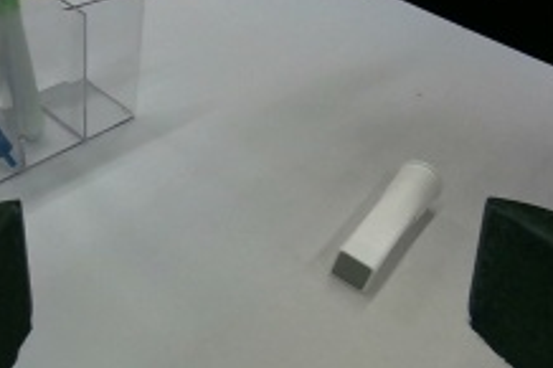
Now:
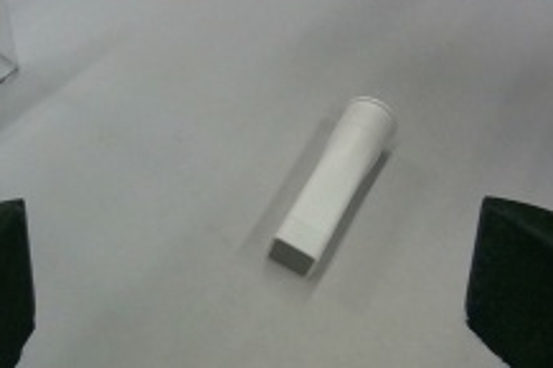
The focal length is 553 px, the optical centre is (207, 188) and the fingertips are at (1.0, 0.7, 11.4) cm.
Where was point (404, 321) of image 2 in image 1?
[447, 336]
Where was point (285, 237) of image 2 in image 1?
[348, 250]
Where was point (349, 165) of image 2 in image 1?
[401, 208]
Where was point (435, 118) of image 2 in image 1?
[475, 190]
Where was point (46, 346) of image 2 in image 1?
[145, 313]
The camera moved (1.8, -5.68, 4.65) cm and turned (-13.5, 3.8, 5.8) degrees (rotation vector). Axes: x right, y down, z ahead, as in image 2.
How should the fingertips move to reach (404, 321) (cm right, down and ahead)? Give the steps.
Match in image 1: (447, 336)
Lens distortion: small
Corrected for the turn = (447, 336) rotated by (13.5, -3.8, -5.8) degrees = (405, 179)
Parallax in y = 179 - 321 = -142 px
Pixels from centre = 179 - 188 = -9 px
Depth = (focal length · move down - pixels from centre · move ahead) / parallax = (553 · (-5.68) - (-9) · 4.65) / (-142) = (-3141.04 - (-41.85)) / (-142) = -3099.19 / (-142) = 21.8 cm
Right of the camera = (x - centre x) · depth / focal length = (404 - 207) · 21.8 / 553 = 7.8 cm
Down from the camera = (y - centre y) · depth / focal length = (321 - 188) · 21.8 / 553 = 5.2 cm
From the fingertips = (right, down, depth) - fingertips = (7.8, 5.2, 21.8) - (1.0, 0.7, 11.4) = (6.8, 4.5, 10.4) cm
Between the fingers? no
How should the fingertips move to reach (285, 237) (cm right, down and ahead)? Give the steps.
Match in image 1: (348, 250)
Lens distortion: small
Corrected for the turn = (348, 250) rotated by (13.5, -3.8, -5.8) degrees = (309, 107)
Parallax in y = 107 - 237 = -130 px
Pixels from centre = 107 - 188 = -81 px
Depth = (focal length · move down - pixels from centre · move ahead) / parallax = (553 · (-5.68) - (-81) · 4.65) / (-130) = (-3141.04 - (-376.65)) / (-130) = -2764.39 / (-130) = 21.3 cm
Right of the camera = (x - centre x) · depth / focal length = (285 - 207) · 21.3 / 553 = 3.0 cm
Down from the camera = (y - centre y) · depth / focal length = (237 - 188) · 21.3 / 553 = 1.9 cm
From the fingertips = (right, down, depth) - fingertips = (3.0, 1.9, 21.3) - (1.0, 0.7, 11.4) = (2.0, 1.2, 9.9) cm
Between the fingers? no
